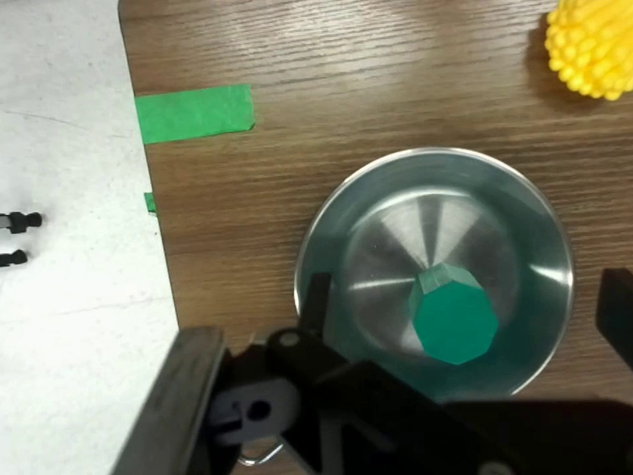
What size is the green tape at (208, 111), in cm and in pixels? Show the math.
Physical span: about 6.0 cm
Edges: (139, 120), (253, 106)
Span in the image = sqrt((253 - 139)^2 + (120 - 106)^2) = 115 px
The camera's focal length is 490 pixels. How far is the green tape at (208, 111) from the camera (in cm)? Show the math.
Depth = focal length * physical span / span in the image = 490 * 6.0 / 115 = 25.6 cm
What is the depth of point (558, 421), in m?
0.090
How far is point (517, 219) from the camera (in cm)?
24.6
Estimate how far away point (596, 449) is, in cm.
8.3
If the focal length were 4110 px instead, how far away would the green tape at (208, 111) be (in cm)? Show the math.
Depth = focal length * physical span / span in the image = 4110 * 6.0 / 115 = 214.4 cm
